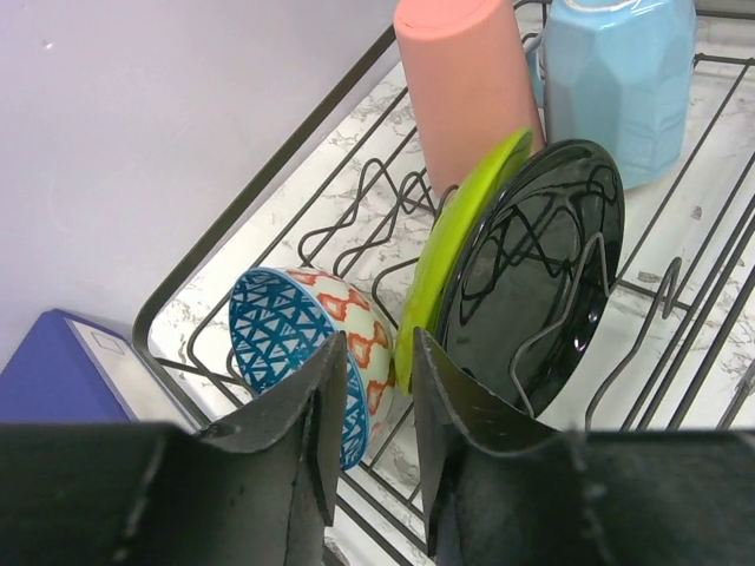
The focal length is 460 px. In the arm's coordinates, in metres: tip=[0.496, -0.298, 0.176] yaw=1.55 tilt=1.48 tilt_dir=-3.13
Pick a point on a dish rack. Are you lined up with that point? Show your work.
Dish rack: pixel (677, 291)
Where the gripper would land if it went straight down: (478, 455)
Error right in the picture ≈ 0.130 m
Error up in the picture ≈ 0.081 m
Picture right, in the arm's axes = (cos(yaw), sin(yaw)) = (cos(1.55), sin(1.55)) = (0.021, 1.000)
Picture up, in the arm's axes = (-sin(yaw), cos(yaw)) = (-1.000, 0.021)
Move = error right × picture right + error up × picture up = 0.130 × (0.021, 1.000) + 0.081 × (-1.000, 0.021) = (-0.078, 0.132) m
New position = tip + move = (0.496, -0.298) + (-0.078, 0.132) = (0.418, -0.166) m
Distance to move = √((-0.078)² + 0.132²) = 0.153 m
Lined up (within 0.02 m)? 0.153 ≥ 0.02, so no
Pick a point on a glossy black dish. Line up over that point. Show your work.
Glossy black dish: pixel (510, 285)
Where the gripper would land if it went straight down: (478, 455)
Error right in the picture ≈ 0.041 m
Error up in the picture ≈ 0.043 m
Picture right, in the arm's axes = (cos(yaw), sin(yaw)) = (cos(1.55), sin(1.55)) = (0.021, 1.000)
Picture up, in the arm's axes = (-sin(yaw), cos(yaw)) = (-1.000, 0.021)
Move = error right × picture right + error up × picture up = 0.041 × (0.021, 1.000) + 0.043 × (-1.000, 0.021) = (-0.042, 0.042) m
New position = tip + move = (0.496, -0.298) + (-0.042, 0.042) = (0.454, -0.256) m
Distance to move = √((-0.042)² + 0.042²) = 0.059 m
Lined up before the move (within 0.02 m)? 0.059 ≥ 0.02, so no
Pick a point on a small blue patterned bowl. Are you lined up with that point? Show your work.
Small blue patterned bowl: pixel (281, 324)
Where the gripper would land if it went straight down: (478, 455)
Error right in the picture ≈ -0.105 m
Error up in the picture ≈ 0.077 m
Picture right, in the arm's axes = (cos(yaw), sin(yaw)) = (cos(1.55), sin(1.55)) = (0.021, 1.000)
Picture up, in the arm's axes = (-sin(yaw), cos(yaw)) = (-1.000, 0.021)
Move = error right × picture right + error up × picture up = -0.105 × (0.021, 1.000) + 0.077 × (-1.000, 0.021) = (-0.079, -0.103) m
New position = tip + move = (0.496, -0.298) + (-0.079, -0.103) = (0.417, -0.401) m
Distance to move = √((-0.079)² + (-0.103)²) = 0.130 m
Lined up (within 0.02 m)? 0.130 ≥ 0.02, so no
